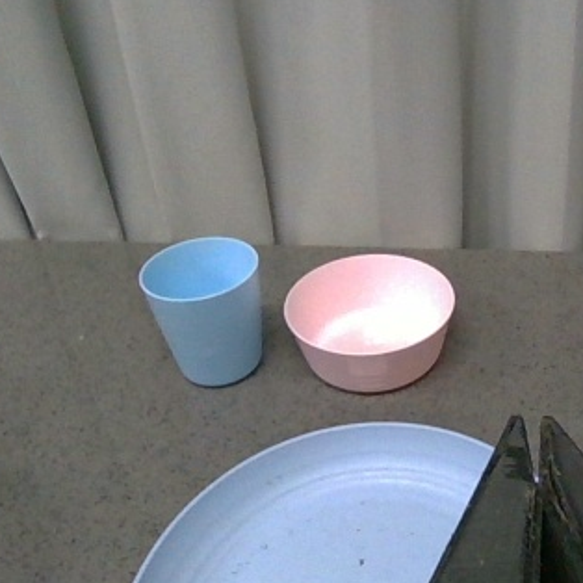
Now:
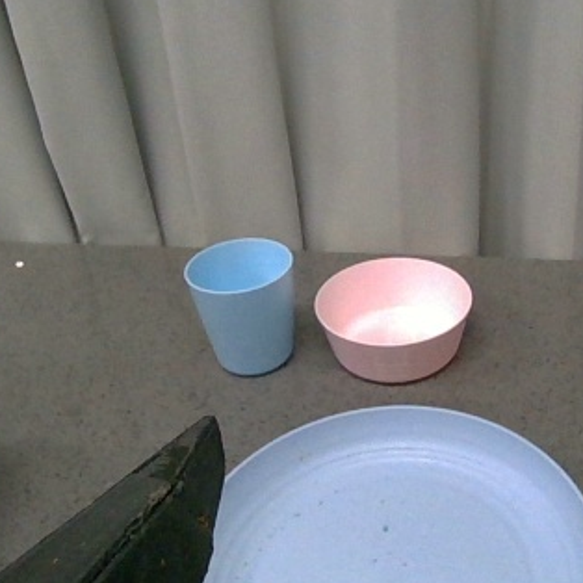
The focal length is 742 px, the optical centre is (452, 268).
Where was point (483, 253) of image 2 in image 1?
[467, 245]
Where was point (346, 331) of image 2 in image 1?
[317, 338]
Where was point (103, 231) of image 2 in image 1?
[58, 225]
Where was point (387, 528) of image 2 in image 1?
[363, 561]
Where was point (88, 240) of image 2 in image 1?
[43, 236]
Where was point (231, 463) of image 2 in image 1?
[193, 488]
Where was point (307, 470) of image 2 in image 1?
[275, 496]
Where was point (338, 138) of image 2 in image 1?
[309, 124]
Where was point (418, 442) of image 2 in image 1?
[397, 462]
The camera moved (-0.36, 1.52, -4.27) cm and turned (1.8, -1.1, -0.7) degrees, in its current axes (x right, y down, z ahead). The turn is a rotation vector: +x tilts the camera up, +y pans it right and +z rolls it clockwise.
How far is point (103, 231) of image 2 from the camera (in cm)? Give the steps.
Same point in image 1: (58, 225)
Lens distortion: small
Without the rotation = (58, 225) rotated by (-1.8, 1.1, 0.7) degrees = (77, 244)
Disparity in x = 77 - 103 = -26 px
Pixels from centre = 77 - 452 = -375 px
Depth = (focal length · move right - pixels from centre · move ahead) / disparity = (742 · (-0.36) - (-375) · (-4.27)) / (-26) = (-267.12 - 1601.25) / (-26) = -1868.37 / (-26) = 71.9 cm
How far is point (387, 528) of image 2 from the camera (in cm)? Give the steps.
Same point in image 1: (363, 561)
Lens distortion: small
Without the rotation = (363, 561) rotated by (-1.8, 1.1, 0.7) degrees = (373, 587)
Disparity in y = 587 - 528 = 59 px
Pixels from centre = 587 - 268 = 319 px
Depth = (focal length · move down - pixels from centre · move ahead) / disparity = (742 · 1.52 - 319 · (-4.27)) / 59 = (1127.84 - (-1362.13)) / 59 = 2489.97 / 59 = 42.2 cm
